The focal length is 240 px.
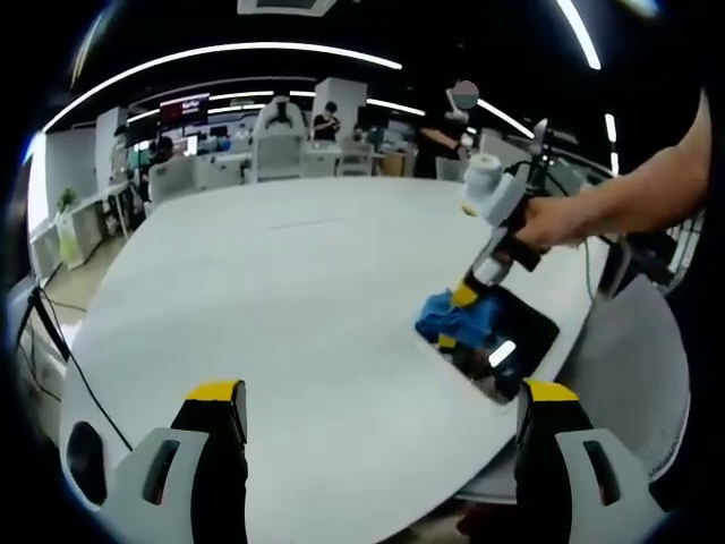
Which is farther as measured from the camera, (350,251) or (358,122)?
(358,122)

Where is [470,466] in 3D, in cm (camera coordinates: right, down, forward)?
(9.0, 17.7, 15.8)

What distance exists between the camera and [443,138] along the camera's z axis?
1.565 meters

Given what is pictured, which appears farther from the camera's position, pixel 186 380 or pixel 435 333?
pixel 435 333

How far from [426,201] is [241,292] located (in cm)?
81.1

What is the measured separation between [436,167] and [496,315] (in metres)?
1.709

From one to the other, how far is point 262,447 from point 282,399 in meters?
0.057

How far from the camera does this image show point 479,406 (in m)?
0.216

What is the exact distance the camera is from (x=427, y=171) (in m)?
1.755

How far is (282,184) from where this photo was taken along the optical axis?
979mm

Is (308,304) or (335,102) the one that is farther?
(335,102)

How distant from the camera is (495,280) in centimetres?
26.5

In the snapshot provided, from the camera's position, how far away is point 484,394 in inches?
8.93

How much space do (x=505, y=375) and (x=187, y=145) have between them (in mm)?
3578

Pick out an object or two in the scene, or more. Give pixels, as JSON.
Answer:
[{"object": "mirror", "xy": [504, 340]}]

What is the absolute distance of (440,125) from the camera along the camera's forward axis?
1546 mm

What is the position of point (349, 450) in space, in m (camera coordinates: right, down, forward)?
(-0.022, 0.154, 0.172)

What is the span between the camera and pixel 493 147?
3.646 ft
